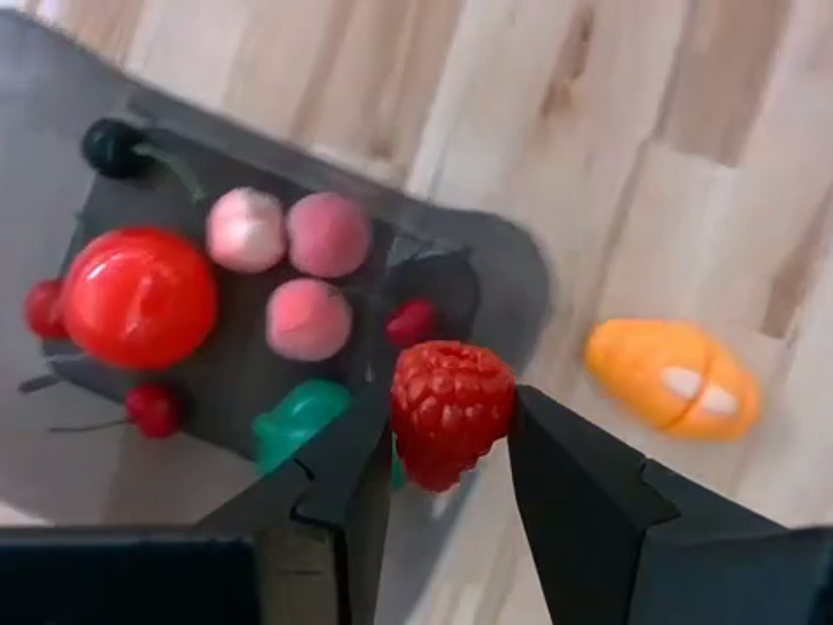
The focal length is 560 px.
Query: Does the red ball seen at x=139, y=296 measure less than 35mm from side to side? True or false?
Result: false
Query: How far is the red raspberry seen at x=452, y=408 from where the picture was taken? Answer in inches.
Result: The red raspberry seen at x=452, y=408 sits about 3.9in away.
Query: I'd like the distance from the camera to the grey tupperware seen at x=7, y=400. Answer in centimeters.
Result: It's about 25.2cm away.
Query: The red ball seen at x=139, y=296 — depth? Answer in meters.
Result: Maybe 0.201m.
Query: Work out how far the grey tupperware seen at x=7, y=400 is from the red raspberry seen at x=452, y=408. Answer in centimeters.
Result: Somewhere around 24.4cm.
